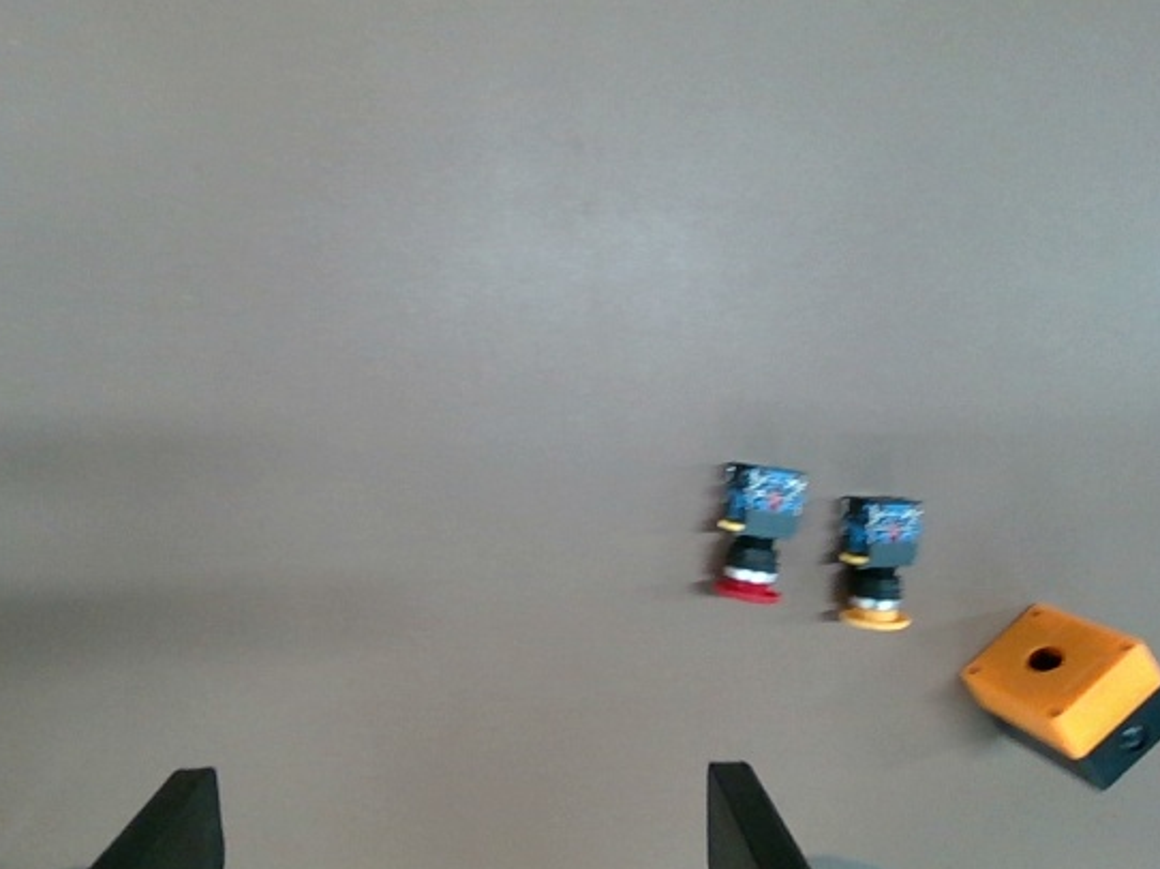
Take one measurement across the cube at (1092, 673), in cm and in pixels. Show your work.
Physical size ≈ 9.0 cm
Edge pixels: (1024, 742), (1130, 636)
Size in pixels = √((1130 − 1024)² + (742 − 636)²) = 150 px
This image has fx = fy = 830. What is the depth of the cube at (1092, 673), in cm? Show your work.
Depth = focal length × physical size ÷ size in pixels = 830 × 9.0 ÷ 150 = 49.8 cm
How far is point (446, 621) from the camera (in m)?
0.453
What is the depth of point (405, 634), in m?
0.449
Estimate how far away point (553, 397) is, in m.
0.445
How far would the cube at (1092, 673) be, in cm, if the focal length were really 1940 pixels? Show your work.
Depth = focal length × physical size ÷ size in pixels = 1940 × 9.0 ÷ 150 = 116.4 cm
